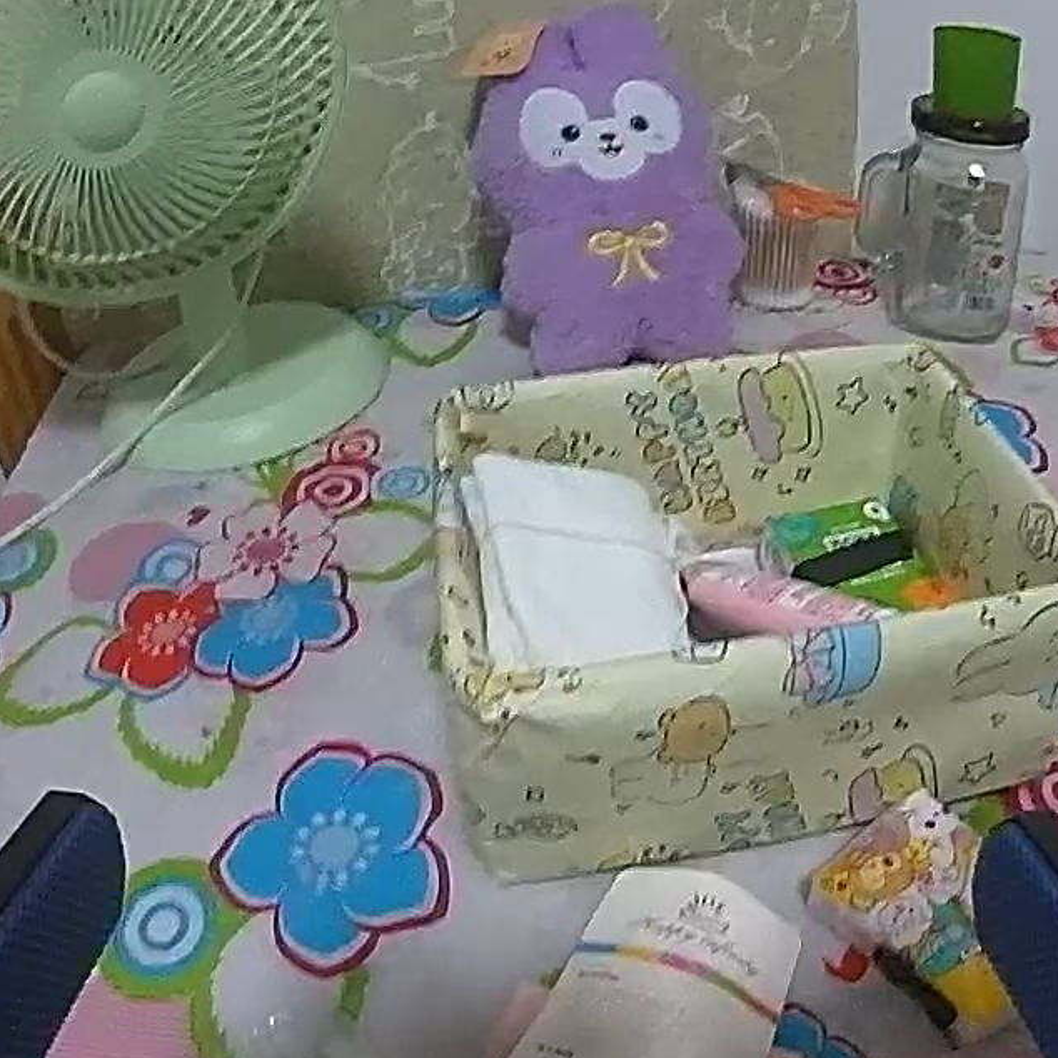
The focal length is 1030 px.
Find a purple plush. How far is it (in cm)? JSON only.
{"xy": [613, 186], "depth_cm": 54.7}
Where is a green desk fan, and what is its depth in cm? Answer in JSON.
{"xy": [115, 129], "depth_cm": 38.2}
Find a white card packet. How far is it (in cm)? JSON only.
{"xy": [641, 1028], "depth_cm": 25.4}
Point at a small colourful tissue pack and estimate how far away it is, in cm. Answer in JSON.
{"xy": [913, 908], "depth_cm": 27.2}
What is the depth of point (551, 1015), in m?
0.26
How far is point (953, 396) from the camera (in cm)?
36.3
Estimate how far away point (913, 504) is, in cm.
39.7
